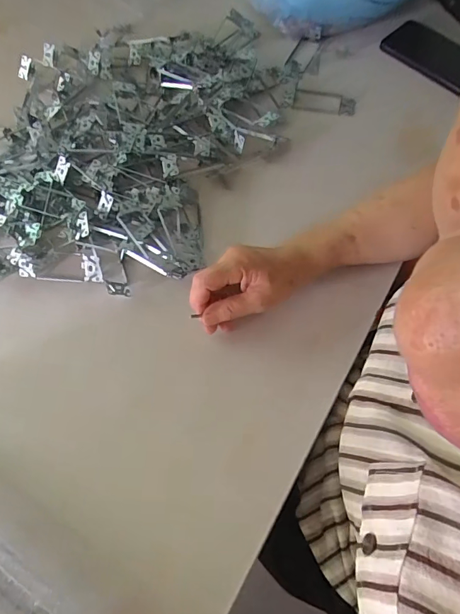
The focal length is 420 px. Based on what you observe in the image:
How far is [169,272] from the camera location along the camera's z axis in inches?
20.04

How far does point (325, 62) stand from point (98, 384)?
0.573 meters

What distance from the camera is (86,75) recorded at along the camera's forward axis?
0.641m

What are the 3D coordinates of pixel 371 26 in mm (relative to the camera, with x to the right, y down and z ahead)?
(223, -441, 666)

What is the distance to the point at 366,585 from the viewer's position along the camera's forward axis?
256 mm

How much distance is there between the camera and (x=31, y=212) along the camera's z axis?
1.781 feet

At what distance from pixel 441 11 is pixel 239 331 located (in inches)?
24.10

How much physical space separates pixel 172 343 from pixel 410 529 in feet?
1.030

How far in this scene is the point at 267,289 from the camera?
44.9 cm

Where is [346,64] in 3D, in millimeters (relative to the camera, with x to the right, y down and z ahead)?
(178, -370, 645)

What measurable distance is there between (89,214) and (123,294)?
122 mm

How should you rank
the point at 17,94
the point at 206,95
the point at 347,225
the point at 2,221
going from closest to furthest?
1. the point at 347,225
2. the point at 2,221
3. the point at 206,95
4. the point at 17,94

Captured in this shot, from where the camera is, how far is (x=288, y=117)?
2.022ft

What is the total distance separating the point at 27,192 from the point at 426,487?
55.3 centimetres

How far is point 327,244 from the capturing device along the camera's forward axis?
469mm

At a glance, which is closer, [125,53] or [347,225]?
[347,225]

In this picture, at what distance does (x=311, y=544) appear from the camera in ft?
1.475

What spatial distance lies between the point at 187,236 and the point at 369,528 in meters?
0.393

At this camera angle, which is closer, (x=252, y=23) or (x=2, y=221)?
(x=2, y=221)

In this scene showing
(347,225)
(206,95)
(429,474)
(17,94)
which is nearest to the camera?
(429,474)

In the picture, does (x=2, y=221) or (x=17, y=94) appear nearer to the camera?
(x=2, y=221)

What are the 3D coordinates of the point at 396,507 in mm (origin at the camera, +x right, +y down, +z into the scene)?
(102, 123, 260)

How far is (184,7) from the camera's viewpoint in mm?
735
